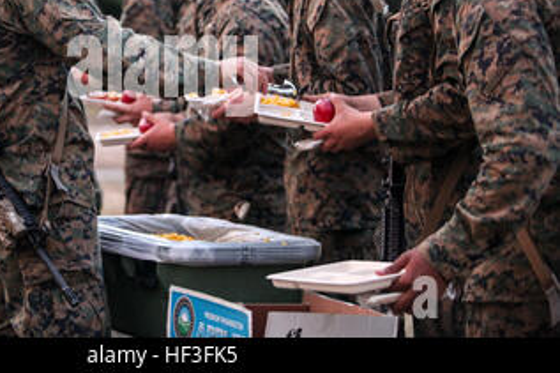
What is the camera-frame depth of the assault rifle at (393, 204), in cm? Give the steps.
Opposite edges: (396, 162), (393, 260)
Physical size parallel to the image plane ≈ 37.6 cm
Size in pixels = √((396 - 393)² + (260 - 162)²) = 98 px
Focal length ≈ 1130 px
Distance from the camera = focal length · physical size / size in pixels = 1130 · 37.6 / 98 = 433.6 cm
